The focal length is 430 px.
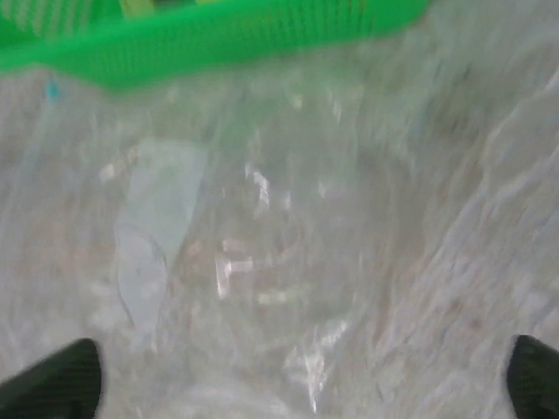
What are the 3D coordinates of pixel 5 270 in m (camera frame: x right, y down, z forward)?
(-0.249, 0.055, 0.394)

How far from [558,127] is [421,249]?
101 mm

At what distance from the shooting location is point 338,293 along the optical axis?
260mm

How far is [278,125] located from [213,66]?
3.20 inches

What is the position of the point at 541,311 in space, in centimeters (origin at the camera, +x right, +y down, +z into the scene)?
(13.4, 5.3, 21.3)

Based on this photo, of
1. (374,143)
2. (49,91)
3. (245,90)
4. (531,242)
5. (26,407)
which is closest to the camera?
(26,407)

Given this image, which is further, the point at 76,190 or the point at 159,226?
the point at 76,190

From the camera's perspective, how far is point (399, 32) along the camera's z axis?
283 millimetres

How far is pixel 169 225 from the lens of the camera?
327 mm

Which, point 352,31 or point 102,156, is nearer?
point 352,31

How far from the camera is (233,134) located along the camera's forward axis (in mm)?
322

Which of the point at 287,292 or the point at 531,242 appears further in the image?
the point at 287,292

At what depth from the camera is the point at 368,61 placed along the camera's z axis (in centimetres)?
28.8

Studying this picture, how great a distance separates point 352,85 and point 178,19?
120 mm

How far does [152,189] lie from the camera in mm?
343

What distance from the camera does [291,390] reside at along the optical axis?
258 mm

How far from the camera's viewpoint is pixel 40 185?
0.402 m

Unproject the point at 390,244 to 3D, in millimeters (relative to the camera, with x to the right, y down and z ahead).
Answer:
(67, 21, 253)

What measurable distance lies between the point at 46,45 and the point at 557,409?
32.2 centimetres

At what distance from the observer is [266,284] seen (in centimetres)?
28.1

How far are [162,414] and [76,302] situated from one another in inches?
4.74

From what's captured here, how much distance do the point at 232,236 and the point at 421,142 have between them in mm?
141

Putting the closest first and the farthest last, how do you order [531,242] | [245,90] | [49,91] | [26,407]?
[26,407], [531,242], [245,90], [49,91]
